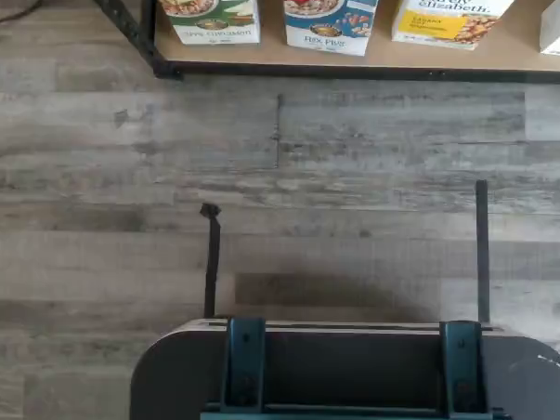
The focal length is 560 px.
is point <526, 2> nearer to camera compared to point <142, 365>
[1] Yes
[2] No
2
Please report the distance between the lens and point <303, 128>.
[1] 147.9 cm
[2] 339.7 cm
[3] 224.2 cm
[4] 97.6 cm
4
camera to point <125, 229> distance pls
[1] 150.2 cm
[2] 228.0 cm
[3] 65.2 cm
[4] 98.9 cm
4
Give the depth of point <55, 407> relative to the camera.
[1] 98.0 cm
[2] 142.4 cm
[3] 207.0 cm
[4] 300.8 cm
1
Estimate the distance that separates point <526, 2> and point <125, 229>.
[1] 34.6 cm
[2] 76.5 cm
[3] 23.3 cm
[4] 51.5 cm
2
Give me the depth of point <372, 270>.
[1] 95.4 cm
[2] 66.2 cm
1
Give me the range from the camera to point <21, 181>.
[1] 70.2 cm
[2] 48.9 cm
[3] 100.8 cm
3
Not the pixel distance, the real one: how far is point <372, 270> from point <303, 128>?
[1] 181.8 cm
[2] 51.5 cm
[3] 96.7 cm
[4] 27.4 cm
4
